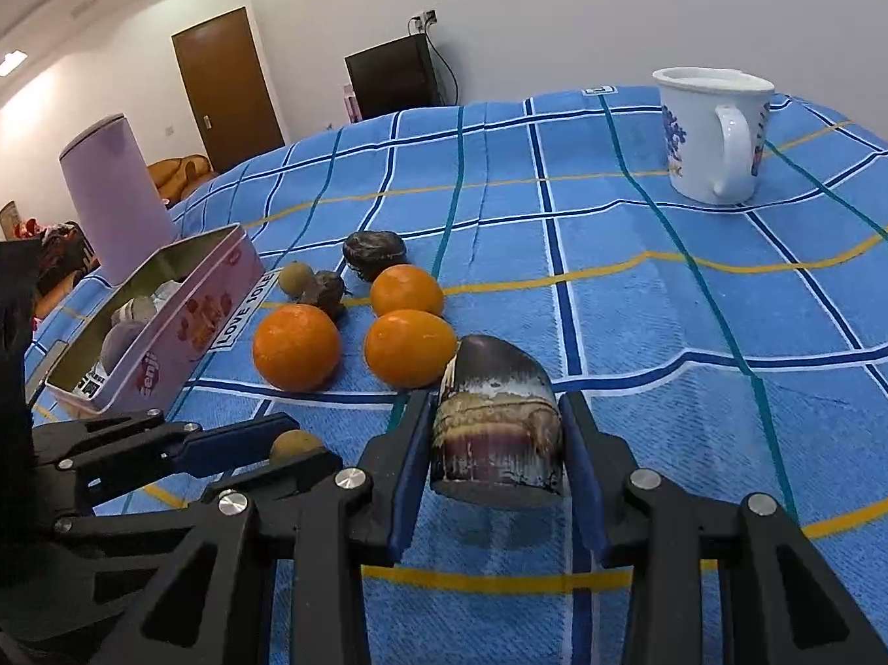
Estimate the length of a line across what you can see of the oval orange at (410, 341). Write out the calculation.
True size ≈ 3.6 cm
Edge pixels: (386, 382), (429, 313)
Size in the image = √((429 - 386)² + (382 - 313)²) = 81 px
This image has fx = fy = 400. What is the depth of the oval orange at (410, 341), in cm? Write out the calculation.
Distance from the camera = focal length · true size / size in the image = 400 · 3.6 / 81 = 17.8 cm
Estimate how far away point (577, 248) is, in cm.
24.0
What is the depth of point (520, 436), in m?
0.094
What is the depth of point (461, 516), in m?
0.124
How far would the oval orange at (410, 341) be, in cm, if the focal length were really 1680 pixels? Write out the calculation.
Distance from the camera = focal length · true size / size in the image = 1680 · 3.6 / 81 = 74.7 cm
